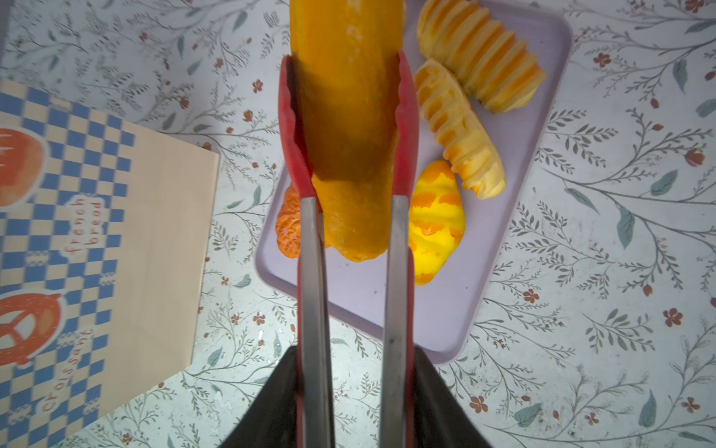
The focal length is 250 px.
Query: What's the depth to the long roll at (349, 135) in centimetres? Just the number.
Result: 11.8
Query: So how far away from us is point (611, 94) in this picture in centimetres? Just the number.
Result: 26.5
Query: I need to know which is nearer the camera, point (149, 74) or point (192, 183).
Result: point (192, 183)
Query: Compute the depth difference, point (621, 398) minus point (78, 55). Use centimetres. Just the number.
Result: -14.7
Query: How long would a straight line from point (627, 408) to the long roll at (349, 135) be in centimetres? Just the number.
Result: 37.9
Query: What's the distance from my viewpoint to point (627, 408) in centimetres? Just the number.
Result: 25.4
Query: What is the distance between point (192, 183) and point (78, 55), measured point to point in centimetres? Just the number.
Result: 32.9
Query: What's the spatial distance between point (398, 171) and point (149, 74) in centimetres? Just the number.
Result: 46.6
